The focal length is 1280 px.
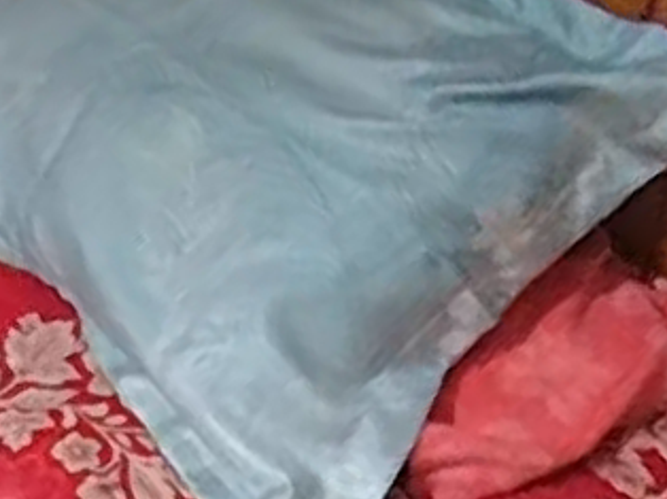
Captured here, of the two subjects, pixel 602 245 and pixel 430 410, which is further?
pixel 602 245

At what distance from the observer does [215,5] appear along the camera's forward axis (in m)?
1.034

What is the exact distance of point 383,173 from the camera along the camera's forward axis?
89.3 cm

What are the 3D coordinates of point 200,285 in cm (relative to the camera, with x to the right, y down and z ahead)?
(-9.1, 2.5, 87.4)

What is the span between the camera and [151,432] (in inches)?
35.86

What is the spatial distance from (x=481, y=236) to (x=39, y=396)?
1.131 ft

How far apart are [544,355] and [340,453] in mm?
186

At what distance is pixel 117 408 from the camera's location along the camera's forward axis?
0.930 meters

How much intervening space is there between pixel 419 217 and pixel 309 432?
0.546 ft

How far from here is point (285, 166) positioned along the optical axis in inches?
35.46

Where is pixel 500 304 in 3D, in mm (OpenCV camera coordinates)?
(115, 38, 894)

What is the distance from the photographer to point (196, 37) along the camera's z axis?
101.7 cm

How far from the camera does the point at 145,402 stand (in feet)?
3.014

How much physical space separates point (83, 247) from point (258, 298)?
162 mm

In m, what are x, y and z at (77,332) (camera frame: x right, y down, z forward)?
(-0.200, 0.065, 0.989)

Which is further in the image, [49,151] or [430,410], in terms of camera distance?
[49,151]

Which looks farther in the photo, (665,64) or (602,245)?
(602,245)

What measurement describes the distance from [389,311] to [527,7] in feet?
0.919

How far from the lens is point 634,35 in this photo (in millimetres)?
968

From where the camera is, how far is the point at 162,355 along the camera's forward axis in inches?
34.47

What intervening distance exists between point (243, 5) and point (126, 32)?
0.334ft
